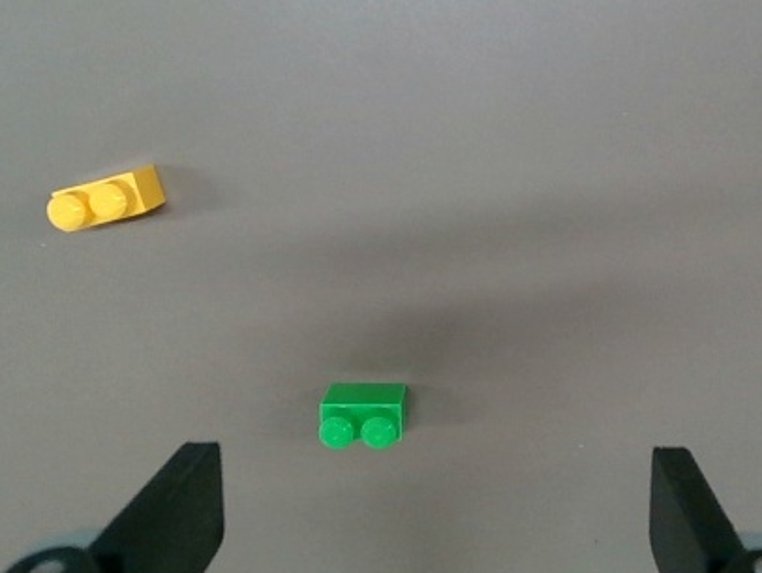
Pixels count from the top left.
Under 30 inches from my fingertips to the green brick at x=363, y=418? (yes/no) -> Yes.
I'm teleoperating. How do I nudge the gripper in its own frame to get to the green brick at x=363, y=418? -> Left: 3.3 inches, down: 5.8 inches, forward: 14.9 inches.
